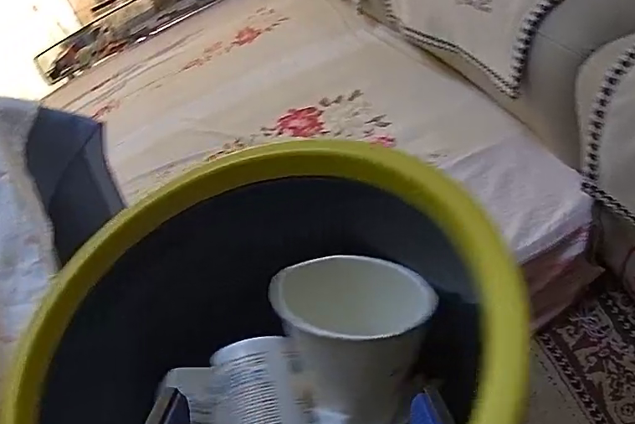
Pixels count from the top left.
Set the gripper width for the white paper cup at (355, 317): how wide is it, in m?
0.072 metres wide.
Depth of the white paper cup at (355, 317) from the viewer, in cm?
Looks like 25.9 centimetres.
